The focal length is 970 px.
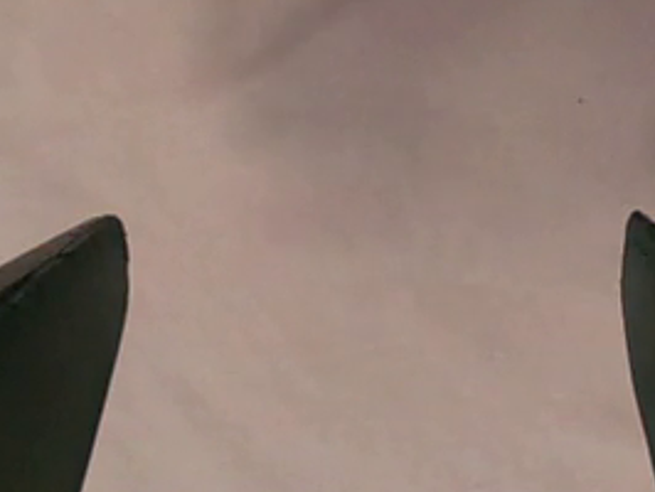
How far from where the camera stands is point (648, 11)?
0.14 m

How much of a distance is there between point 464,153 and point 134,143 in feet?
0.20

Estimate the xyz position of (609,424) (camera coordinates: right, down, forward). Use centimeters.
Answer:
(5.7, 3.6, 19.9)

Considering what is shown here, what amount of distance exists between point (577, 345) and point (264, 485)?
85 millimetres

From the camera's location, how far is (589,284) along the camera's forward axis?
0.584ft

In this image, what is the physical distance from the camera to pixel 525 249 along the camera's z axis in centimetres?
17.7

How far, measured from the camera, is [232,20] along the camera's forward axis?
16.1 cm

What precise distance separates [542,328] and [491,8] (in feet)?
0.22

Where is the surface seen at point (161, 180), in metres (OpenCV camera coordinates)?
(-0.031, -0.013, 0.185)

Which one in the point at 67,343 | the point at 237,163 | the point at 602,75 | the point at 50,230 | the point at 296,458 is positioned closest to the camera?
the point at 67,343

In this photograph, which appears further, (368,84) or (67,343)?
(368,84)

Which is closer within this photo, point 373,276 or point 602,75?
point 602,75

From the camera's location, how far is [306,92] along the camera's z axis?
0.17 meters

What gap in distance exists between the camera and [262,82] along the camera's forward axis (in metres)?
0.17

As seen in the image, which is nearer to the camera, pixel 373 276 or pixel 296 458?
pixel 373 276

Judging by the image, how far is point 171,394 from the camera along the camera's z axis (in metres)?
0.22

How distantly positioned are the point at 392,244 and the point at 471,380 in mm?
36

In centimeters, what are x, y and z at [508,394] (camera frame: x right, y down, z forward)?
(3.7, 3.0, 19.9)

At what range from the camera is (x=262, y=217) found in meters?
0.19

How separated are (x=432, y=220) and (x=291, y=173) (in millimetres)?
27

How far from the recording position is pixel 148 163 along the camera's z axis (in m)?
0.18

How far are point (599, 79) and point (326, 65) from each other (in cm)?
4.5

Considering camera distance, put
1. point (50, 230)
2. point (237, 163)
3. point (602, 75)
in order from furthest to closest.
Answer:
point (50, 230) > point (237, 163) > point (602, 75)
